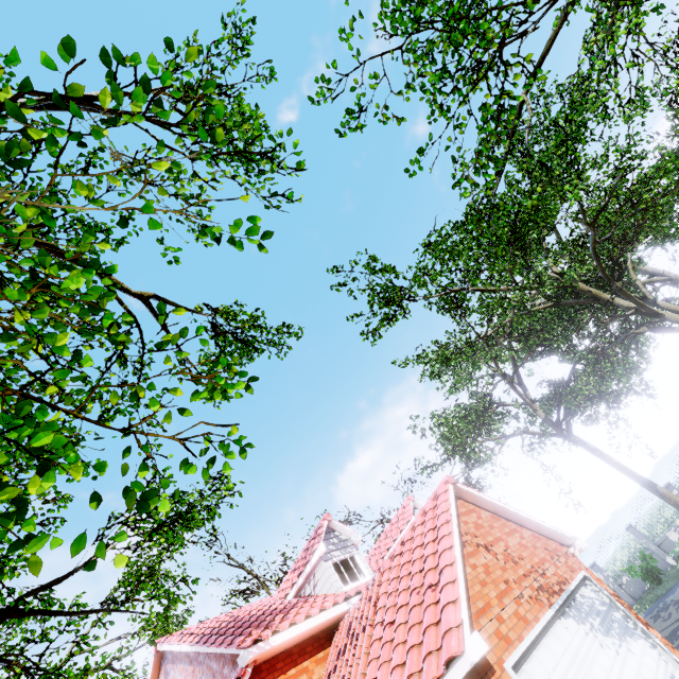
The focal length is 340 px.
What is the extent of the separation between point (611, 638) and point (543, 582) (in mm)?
1511

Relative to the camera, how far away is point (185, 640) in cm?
1080

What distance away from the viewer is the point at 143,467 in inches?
123

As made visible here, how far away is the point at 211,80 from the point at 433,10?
4452 millimetres

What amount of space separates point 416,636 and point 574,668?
2.75 meters

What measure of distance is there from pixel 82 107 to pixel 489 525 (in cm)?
1248

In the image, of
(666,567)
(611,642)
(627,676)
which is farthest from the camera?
(666,567)

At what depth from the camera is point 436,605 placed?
5.92 meters

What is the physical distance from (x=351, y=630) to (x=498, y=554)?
458 cm

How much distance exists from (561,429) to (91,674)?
23.3 m

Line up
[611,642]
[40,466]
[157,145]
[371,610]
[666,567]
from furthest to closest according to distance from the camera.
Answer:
[666,567], [371,610], [611,642], [157,145], [40,466]

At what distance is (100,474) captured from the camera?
655 centimetres

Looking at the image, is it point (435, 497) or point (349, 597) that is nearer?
point (435, 497)

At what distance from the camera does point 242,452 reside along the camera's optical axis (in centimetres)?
393

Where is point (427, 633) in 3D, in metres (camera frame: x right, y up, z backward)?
(1.43, -4.82, -5.55)

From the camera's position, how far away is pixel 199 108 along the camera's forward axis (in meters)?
7.89

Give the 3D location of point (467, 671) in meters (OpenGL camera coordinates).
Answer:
(1.74, -4.50, -4.61)

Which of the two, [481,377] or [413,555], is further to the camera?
[481,377]

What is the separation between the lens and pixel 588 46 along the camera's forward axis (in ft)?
23.1

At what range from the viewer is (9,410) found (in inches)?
244

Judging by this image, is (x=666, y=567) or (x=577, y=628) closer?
(x=577, y=628)

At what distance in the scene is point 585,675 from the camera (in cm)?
582

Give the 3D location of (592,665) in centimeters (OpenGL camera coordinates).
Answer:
(454, -585, -609)
